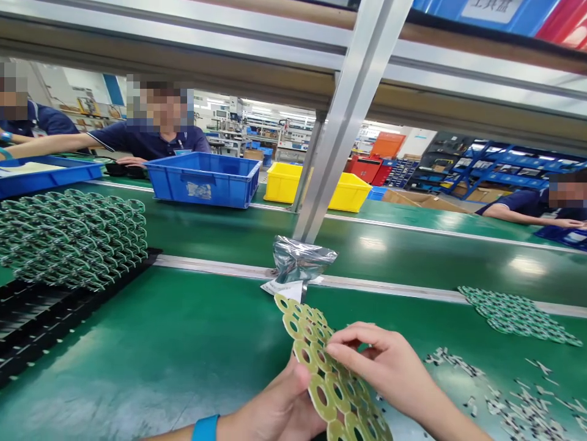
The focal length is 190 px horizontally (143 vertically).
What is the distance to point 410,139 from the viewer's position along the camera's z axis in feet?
15.589

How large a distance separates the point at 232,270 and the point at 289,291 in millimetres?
153

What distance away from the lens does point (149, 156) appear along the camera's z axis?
3.504 feet

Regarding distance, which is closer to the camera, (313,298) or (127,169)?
(313,298)

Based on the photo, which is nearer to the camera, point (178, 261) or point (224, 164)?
point (178, 261)

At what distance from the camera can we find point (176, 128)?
994 mm

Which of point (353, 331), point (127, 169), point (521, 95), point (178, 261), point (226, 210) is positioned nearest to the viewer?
point (353, 331)

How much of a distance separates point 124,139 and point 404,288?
1.440 meters

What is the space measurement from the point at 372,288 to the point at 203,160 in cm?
107.9

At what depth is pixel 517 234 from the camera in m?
1.157

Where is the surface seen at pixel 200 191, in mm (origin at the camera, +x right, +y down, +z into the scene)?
(-336, -137, 697)

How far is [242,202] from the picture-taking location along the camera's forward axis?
0.737m

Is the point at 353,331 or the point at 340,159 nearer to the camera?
the point at 353,331

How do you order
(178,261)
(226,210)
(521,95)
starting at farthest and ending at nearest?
(226,210) > (178,261) > (521,95)

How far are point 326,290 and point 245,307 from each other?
175 mm

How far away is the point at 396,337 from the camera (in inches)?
7.64

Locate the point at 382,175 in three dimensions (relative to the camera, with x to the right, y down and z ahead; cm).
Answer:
(237.4, -159.3, 518.8)

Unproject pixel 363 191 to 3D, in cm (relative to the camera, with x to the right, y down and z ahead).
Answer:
(31.9, -17.2, 87.4)

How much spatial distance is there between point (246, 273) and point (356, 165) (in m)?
4.956

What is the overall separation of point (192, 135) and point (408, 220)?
1.327m

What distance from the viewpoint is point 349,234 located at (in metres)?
2.153

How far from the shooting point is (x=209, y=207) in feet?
2.487

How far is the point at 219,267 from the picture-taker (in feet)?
1.407
